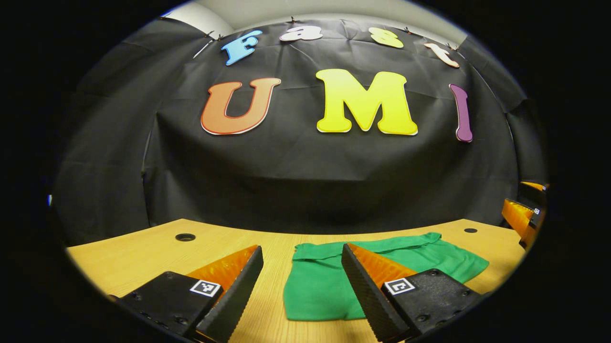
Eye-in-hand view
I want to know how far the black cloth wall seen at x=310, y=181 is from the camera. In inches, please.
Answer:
16.3 in.
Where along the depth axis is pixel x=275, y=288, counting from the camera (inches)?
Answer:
6.3 in.
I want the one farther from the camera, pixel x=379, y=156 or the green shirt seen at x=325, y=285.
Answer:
Pixel x=379, y=156.
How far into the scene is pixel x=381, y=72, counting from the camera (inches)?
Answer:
15.5 in.
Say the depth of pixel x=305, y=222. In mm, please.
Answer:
416 mm.
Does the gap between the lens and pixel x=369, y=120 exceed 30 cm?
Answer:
Yes.
